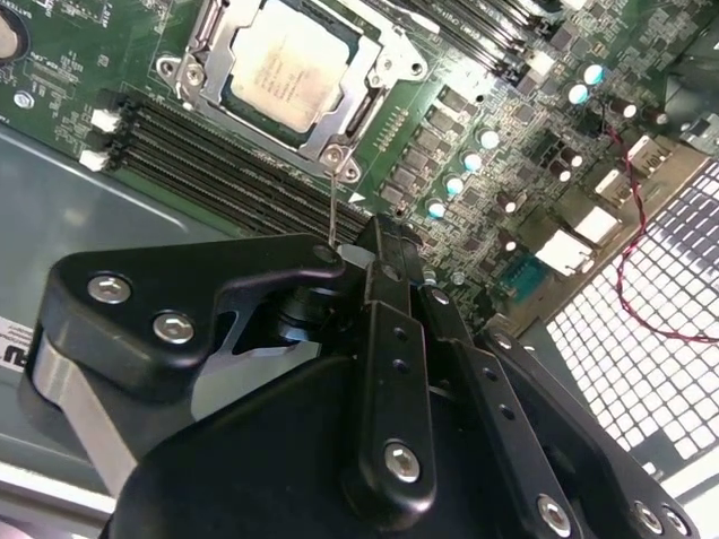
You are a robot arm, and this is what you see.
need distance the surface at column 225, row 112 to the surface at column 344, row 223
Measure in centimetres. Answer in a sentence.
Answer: Measured point to point, the surface at column 225, row 112 and the surface at column 344, row 223 are 7.7 cm apart.
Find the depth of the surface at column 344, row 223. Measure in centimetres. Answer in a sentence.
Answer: Relative to the camera, the surface at column 344, row 223 sits at a depth of 23.3 cm.
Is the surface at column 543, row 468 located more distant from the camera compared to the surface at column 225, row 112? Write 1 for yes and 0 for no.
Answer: 0
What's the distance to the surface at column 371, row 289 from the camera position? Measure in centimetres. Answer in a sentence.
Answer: The surface at column 371, row 289 appears at a camera distance of 10.8 cm.
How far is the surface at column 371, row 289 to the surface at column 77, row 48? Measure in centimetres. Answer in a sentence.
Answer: A straight line from the surface at column 371, row 289 to the surface at column 77, row 48 would be 18.0 cm long.
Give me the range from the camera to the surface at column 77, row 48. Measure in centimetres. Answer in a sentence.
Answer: The picture puts the surface at column 77, row 48 at a depth of 19.0 cm.
